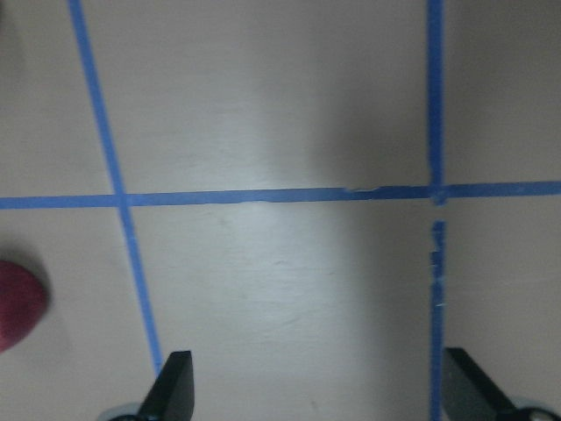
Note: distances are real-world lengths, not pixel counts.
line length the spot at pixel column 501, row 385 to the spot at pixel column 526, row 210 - 15.0 cm
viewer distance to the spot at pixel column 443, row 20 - 25.4 cm
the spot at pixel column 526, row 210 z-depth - 28.3 cm
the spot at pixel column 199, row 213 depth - 31.6 cm
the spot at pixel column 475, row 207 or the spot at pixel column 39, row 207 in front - the spot at pixel column 475, row 207
